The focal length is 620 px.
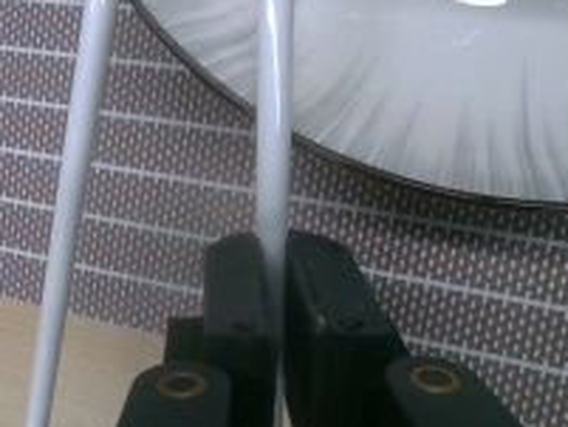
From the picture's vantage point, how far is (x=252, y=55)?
0.389ft

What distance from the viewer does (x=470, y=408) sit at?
0.067 m

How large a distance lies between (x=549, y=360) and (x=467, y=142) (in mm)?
52

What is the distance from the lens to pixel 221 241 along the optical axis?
0.097 meters

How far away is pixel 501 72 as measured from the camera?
12.2 cm

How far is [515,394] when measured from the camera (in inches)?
5.26

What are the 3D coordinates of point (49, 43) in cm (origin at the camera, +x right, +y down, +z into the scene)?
(-5.9, -4.3, 15.0)

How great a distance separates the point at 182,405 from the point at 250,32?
3.18 inches

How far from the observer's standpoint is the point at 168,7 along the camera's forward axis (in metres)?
0.114

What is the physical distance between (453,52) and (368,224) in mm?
39

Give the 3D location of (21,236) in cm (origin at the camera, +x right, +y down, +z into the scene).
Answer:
(-6.8, 0.6, 15.3)

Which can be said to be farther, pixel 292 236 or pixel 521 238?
pixel 521 238

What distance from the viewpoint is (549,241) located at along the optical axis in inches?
5.21

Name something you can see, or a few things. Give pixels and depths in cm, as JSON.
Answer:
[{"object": "white chopstick", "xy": [272, 80], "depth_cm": 9.6}, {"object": "plate", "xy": [521, 55], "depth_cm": 12.3}]

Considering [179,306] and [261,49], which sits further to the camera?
[179,306]

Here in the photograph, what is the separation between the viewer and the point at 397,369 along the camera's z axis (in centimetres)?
7.3

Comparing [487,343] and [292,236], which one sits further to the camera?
[487,343]

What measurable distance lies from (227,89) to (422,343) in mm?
74
